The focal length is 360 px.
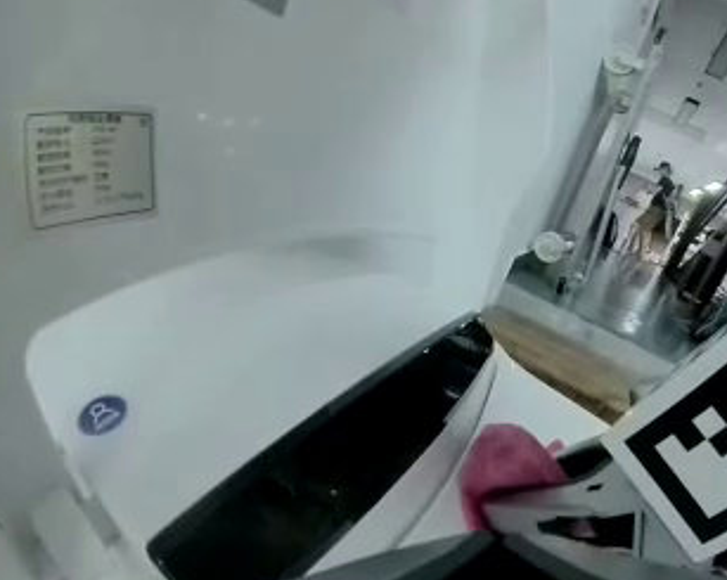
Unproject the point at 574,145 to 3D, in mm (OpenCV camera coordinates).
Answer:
(849, -663, 1335)

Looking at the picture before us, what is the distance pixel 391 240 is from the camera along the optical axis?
11.48 inches

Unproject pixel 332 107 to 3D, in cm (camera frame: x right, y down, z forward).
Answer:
(-2.2, -10.6, 21.1)

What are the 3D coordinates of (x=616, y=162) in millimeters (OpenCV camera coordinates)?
(897, -527, 1105)

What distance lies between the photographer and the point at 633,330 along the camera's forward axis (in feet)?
3.888

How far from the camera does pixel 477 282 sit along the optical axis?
368 mm

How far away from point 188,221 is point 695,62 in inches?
180.31

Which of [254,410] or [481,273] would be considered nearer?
[254,410]

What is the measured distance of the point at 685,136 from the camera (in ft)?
11.408

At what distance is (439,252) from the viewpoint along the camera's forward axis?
36.0cm

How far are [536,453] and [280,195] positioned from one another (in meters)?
0.210

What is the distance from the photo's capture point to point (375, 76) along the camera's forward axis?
0.231 metres

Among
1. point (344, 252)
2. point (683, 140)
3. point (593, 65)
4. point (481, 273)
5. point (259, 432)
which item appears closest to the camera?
point (259, 432)

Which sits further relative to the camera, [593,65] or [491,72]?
[593,65]

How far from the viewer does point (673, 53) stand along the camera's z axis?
249.7 centimetres

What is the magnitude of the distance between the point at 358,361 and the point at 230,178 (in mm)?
112

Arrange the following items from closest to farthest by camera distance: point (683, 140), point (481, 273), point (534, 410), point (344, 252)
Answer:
point (344, 252) < point (534, 410) < point (481, 273) < point (683, 140)

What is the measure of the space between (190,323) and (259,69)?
11.9 cm

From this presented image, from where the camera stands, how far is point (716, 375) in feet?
0.257

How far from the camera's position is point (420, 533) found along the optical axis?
0.566 feet

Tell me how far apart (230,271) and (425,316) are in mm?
154

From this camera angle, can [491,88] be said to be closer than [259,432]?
No

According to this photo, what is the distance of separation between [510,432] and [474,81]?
32.6 centimetres
